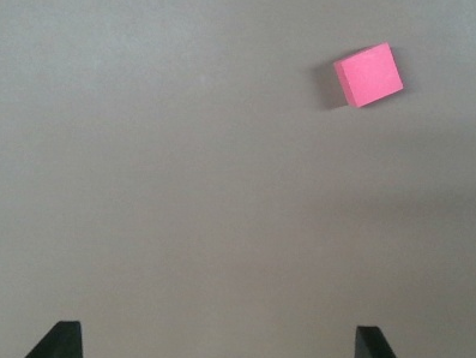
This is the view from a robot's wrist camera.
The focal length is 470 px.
Grasp planning: width of the pink cube @ (x=368, y=75)? Reply in plain English.
=> The real width of the pink cube @ (x=368, y=75) is roughly 68 mm.
